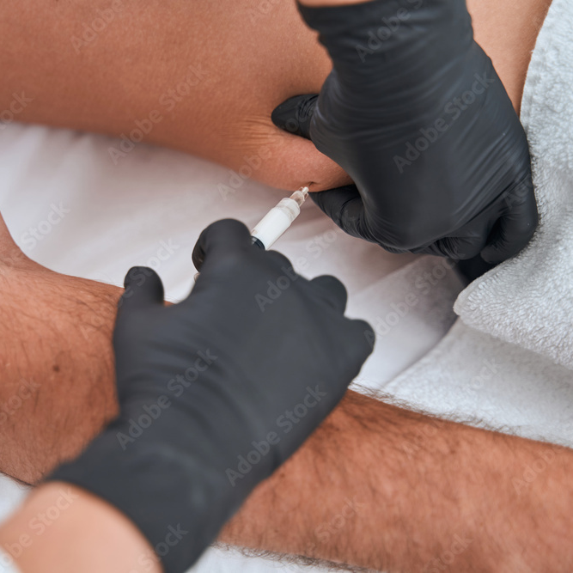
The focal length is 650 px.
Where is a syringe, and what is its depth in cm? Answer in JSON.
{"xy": [270, 223], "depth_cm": 30.1}
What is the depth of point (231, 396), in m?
0.25
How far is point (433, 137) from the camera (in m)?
0.29
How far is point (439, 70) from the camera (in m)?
0.28
